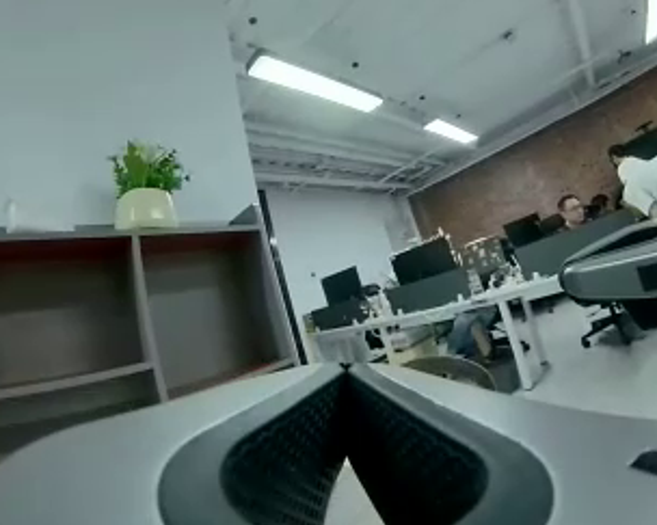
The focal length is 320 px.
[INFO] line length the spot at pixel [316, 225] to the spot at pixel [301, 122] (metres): 1.5
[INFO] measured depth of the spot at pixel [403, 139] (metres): 3.9
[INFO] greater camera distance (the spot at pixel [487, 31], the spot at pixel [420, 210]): spot at pixel [420, 210]
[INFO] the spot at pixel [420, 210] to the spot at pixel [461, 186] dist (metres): 0.8
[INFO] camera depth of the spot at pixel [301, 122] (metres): 3.0
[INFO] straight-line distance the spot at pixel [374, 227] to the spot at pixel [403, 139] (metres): 1.4
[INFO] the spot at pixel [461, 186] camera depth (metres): 4.7
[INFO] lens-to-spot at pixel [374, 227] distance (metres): 4.8
